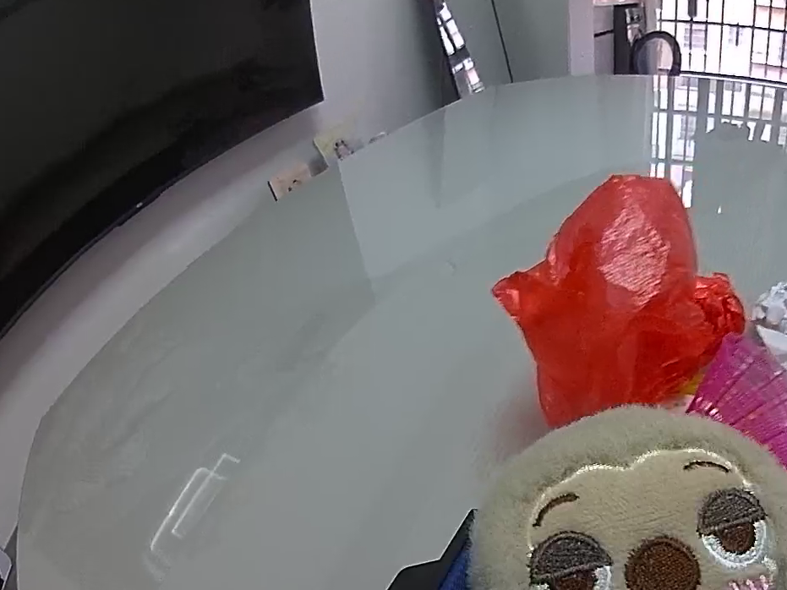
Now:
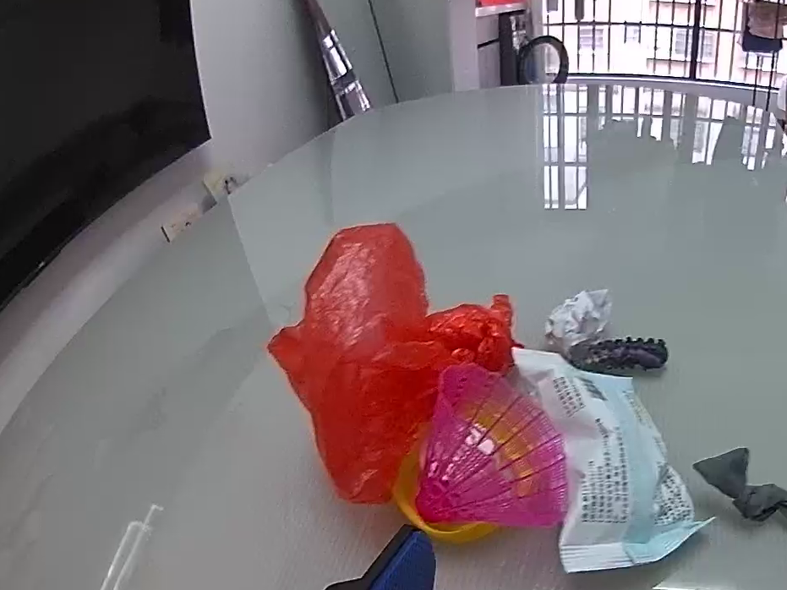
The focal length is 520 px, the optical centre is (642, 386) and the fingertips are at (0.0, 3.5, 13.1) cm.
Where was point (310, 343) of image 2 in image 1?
[561, 288]
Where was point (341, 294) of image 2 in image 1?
[619, 241]
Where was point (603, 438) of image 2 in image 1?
out of view
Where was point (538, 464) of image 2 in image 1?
out of view
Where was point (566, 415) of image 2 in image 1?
out of view
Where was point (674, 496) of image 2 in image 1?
out of view
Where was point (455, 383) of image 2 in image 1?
[728, 349]
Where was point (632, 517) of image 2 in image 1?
out of view
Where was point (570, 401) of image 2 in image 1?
out of view
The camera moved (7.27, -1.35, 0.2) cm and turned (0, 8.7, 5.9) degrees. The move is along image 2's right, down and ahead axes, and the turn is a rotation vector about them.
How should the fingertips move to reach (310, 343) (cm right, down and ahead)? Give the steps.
Same point in image 1: (561, 288)
Lens distortion: too large to triangulate
Estimated depth ≈ 15.6 cm
Right of the camera ≈ -11.7 cm
Down from the camera ≈ -1.5 cm
From the fingertips = (right, down, depth) − fingertips = (-11.7, -1.5, 15.6) − (0.0, 3.5, 13.1) = (-11.7, -5.0, 2.5) cm
Between the fingers? no
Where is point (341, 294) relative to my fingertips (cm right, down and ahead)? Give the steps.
Same point in image 1: (619, 241)
Lens distortion: too large to triangulate
Estimated depth ≈ 15.7 cm
Right of the camera ≈ -10.5 cm
Down from the camera ≈ -3.2 cm
From the fingertips = (right, down, depth) − fingertips = (-10.5, -3.2, 15.7) − (0.0, 3.5, 13.1) = (-10.5, -6.7, 2.6) cm
Between the fingers? no
